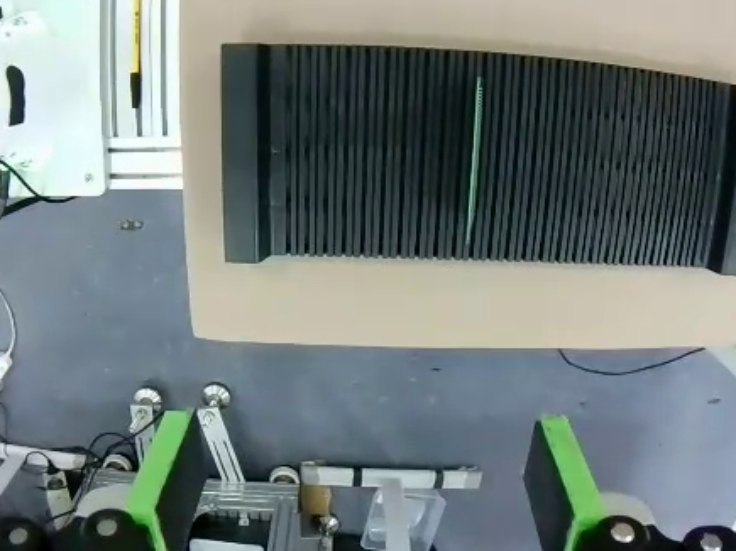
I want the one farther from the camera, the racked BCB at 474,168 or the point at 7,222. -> The point at 7,222
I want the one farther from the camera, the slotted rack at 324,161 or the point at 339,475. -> The point at 339,475
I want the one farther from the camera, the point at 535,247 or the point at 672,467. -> The point at 672,467
